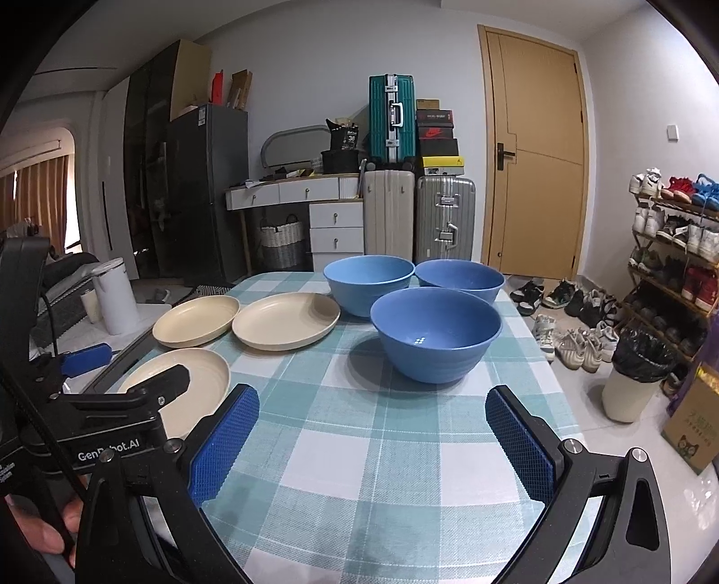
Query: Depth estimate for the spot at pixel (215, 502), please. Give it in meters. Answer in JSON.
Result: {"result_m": 0.18}
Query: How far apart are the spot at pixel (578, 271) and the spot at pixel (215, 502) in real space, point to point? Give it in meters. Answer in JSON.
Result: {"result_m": 2.69}
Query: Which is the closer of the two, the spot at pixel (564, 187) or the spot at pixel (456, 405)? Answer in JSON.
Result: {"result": "spot at pixel (456, 405)"}
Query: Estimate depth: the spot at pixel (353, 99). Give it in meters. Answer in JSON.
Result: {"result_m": 1.62}
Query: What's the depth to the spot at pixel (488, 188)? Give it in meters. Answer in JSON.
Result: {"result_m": 1.80}
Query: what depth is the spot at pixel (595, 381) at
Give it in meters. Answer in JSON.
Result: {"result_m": 0.88}
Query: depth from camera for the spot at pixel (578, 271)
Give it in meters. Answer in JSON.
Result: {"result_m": 1.93}
